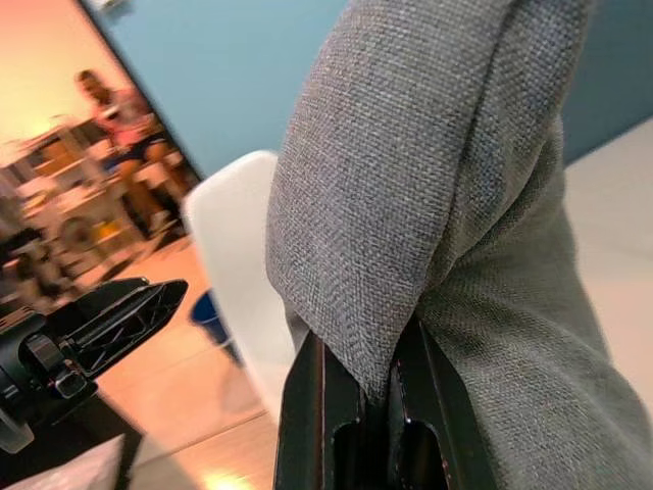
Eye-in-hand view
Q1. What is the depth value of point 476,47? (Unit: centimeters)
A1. 6.5 centimetres

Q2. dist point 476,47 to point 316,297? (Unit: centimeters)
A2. 5.0 centimetres

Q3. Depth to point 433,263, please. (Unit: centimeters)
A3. 7.9 centimetres

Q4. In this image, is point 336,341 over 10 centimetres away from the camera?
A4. no

